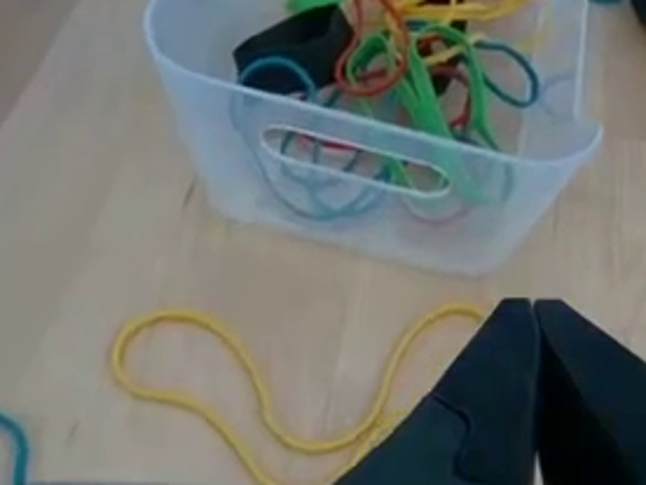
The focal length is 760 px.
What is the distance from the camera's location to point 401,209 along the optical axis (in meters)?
0.253

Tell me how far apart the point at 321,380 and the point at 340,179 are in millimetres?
68

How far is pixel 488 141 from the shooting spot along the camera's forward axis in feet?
1.003

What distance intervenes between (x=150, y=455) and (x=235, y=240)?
80mm

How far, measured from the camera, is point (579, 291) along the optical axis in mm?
280

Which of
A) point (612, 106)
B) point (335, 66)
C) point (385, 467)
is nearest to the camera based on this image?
point (385, 467)

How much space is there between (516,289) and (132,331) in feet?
0.445

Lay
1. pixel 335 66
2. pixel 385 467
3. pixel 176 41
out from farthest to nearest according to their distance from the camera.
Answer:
pixel 335 66 > pixel 176 41 > pixel 385 467

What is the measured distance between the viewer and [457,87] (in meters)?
0.326

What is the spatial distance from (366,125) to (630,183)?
15.3cm

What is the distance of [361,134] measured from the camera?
21.7 cm

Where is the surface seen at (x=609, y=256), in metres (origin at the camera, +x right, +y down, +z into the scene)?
(0.114, 0.006, 0.289)

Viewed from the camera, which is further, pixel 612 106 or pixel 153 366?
pixel 612 106

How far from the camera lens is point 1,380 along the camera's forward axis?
0.254 m

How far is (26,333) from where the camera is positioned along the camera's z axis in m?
0.262

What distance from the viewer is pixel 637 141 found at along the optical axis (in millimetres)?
321

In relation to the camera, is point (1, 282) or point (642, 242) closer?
point (1, 282)

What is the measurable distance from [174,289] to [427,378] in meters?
0.092

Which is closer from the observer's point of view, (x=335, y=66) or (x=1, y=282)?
(x=1, y=282)

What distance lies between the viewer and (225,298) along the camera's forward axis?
272mm

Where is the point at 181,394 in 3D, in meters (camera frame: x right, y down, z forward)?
(-0.044, 0.048, 0.254)

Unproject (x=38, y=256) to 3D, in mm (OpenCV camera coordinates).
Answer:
(-96, 4, 277)

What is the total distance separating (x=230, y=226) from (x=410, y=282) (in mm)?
70
